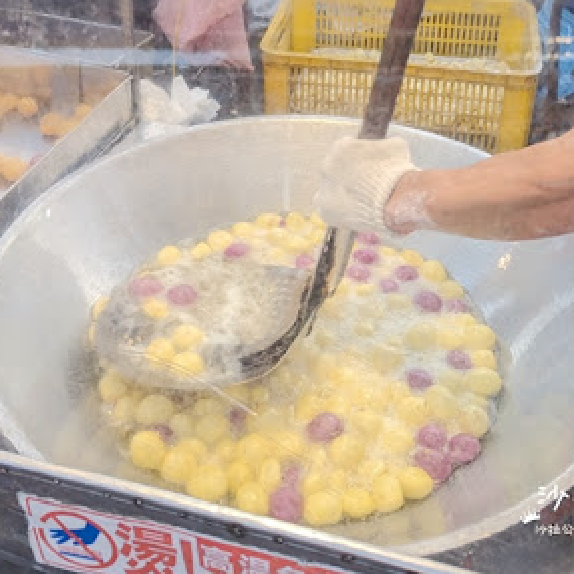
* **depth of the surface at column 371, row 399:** 1.31 metres.
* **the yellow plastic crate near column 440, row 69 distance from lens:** 1.37 metres.
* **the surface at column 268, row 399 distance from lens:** 1.31 metres.
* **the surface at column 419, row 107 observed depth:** 1.41 metres.
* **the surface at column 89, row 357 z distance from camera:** 1.35 metres.
